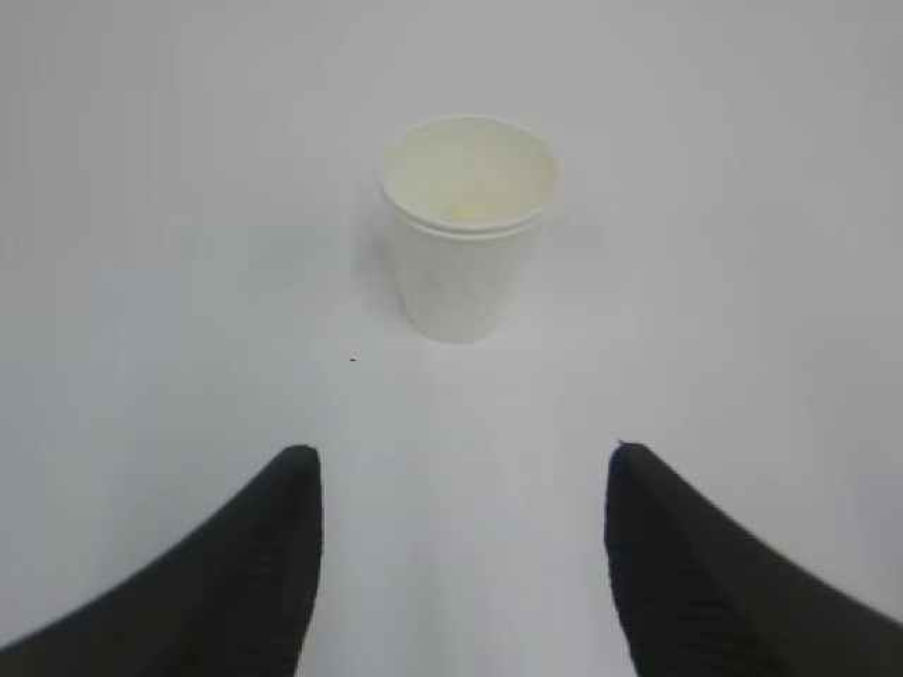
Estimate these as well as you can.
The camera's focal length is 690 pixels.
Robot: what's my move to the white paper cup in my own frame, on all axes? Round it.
0.00 m to the right, then 0.02 m up, then 0.22 m forward

